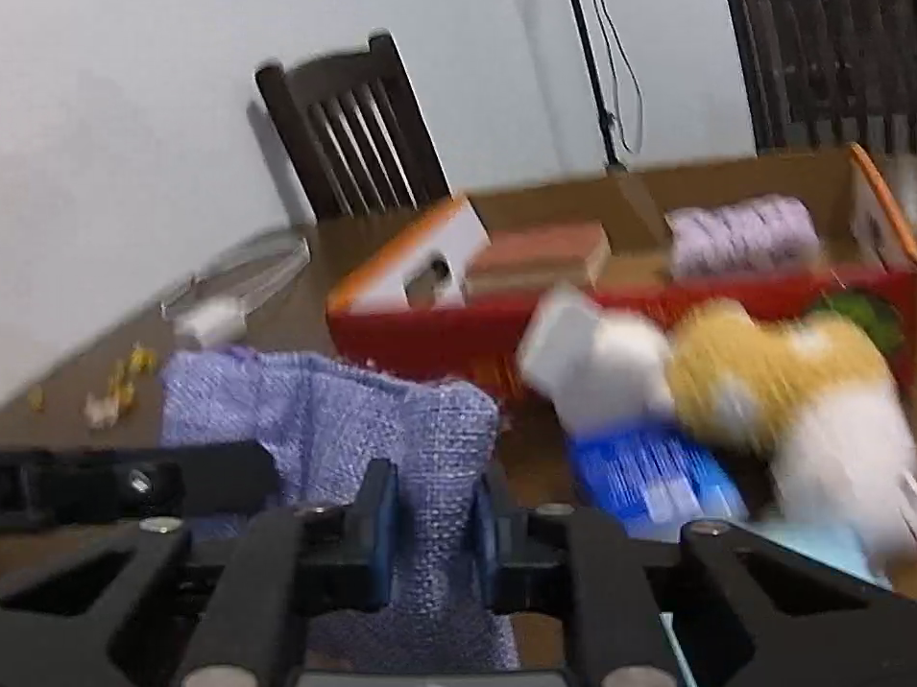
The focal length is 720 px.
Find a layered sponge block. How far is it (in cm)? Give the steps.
Location: (537, 248)
Endpoints: (468, 265), (609, 251)
Apparent size = sqrt((609 - 468)**2 + (265 - 251)**2) = 142 px
Actual size ~ 10.7 cm
Distance from the camera = focal length * actual size / apparent size = 720 * 10.7 / 142 = 54.3 cm
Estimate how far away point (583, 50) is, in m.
1.776
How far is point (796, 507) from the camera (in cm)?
22.5
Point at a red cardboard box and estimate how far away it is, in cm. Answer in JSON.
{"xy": [623, 295], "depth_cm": 33.7}
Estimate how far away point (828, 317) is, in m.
0.286
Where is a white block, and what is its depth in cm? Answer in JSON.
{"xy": [555, 336], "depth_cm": 32.0}
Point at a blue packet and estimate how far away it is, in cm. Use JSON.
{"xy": [652, 469], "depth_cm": 27.6}
